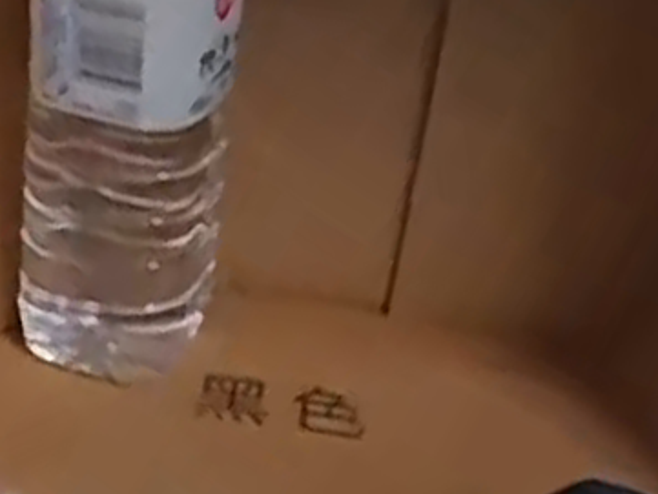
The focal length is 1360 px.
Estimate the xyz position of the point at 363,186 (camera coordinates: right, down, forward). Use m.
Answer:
(0.015, -0.026, 0.597)

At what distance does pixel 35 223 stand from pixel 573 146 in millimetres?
205

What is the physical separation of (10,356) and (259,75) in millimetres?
164

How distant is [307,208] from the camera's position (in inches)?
24.23

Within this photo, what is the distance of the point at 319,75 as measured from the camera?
550 mm

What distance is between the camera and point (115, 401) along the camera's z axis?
1.524 feet

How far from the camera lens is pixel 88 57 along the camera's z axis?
15.66 inches

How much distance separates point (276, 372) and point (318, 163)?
139 millimetres

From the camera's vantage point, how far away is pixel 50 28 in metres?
0.397

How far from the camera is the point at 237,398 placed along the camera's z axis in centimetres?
47.2

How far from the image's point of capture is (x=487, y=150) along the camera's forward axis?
54.9 centimetres

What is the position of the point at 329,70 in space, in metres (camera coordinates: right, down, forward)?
(0.000, -0.071, 0.545)

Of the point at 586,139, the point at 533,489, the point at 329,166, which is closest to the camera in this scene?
the point at 533,489

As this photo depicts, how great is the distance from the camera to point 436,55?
20.03 inches

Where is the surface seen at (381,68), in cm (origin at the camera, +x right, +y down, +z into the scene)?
(2.1, -7.0, 53.2)

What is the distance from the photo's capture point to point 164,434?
1.511ft

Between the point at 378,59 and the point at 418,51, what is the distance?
0.80 inches

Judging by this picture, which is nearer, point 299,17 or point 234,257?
point 299,17

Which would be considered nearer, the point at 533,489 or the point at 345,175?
the point at 533,489

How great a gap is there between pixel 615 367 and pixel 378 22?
22.6 cm

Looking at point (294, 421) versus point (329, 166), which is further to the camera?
point (329, 166)

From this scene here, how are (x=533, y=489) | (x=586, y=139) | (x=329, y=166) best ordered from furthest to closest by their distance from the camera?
(x=329, y=166), (x=586, y=139), (x=533, y=489)

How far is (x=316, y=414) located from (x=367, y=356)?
3.2 centimetres
